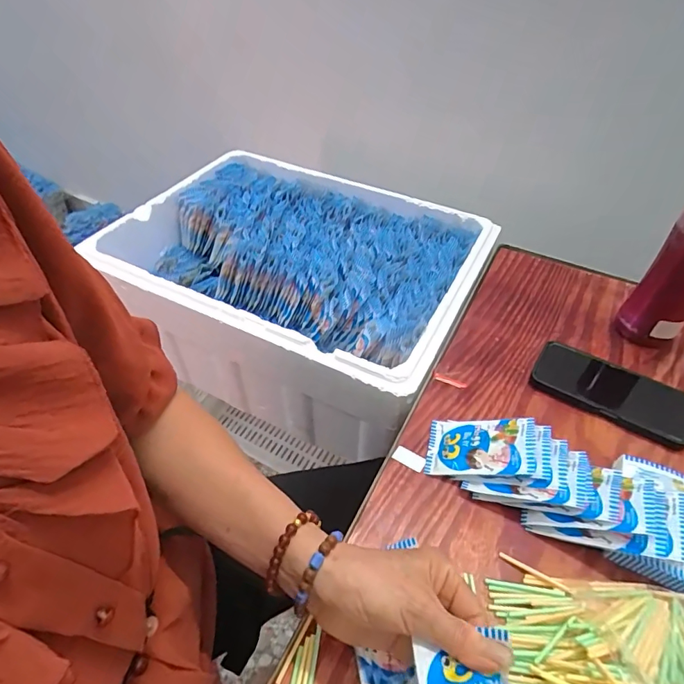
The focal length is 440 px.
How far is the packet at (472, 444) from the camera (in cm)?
44.1
